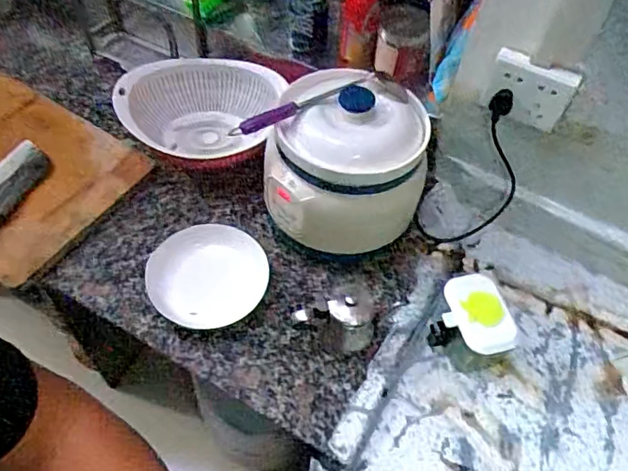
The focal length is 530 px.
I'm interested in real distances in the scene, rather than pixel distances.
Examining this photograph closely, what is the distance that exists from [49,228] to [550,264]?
2.547ft

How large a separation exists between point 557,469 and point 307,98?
0.584 m

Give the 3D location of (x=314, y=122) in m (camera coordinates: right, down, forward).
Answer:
(0.001, -0.148, 0.700)

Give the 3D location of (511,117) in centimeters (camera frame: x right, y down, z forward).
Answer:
(27.7, -16.6, 75.3)

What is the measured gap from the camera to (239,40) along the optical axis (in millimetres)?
959

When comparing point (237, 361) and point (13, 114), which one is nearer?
point (237, 361)

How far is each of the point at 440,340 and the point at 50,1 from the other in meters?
0.934

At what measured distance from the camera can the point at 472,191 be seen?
874mm

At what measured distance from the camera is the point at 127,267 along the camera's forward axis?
789mm

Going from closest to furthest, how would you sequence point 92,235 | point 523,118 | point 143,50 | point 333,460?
point 333,460, point 523,118, point 92,235, point 143,50

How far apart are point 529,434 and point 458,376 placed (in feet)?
0.378

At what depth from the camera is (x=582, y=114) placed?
2.312 ft

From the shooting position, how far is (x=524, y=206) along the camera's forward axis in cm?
83.9

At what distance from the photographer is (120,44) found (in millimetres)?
1002

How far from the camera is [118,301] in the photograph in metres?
0.758

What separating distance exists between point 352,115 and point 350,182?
0.290 feet

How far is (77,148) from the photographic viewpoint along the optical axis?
88.5cm

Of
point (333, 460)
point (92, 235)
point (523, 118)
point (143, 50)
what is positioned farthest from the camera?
point (143, 50)

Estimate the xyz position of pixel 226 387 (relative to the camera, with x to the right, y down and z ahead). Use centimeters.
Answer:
(-11.6, 20.2, 71.1)

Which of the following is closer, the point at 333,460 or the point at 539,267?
the point at 333,460

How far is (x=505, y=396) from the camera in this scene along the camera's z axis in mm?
742

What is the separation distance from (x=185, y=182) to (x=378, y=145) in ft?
1.166

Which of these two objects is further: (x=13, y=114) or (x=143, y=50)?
(x=143, y=50)
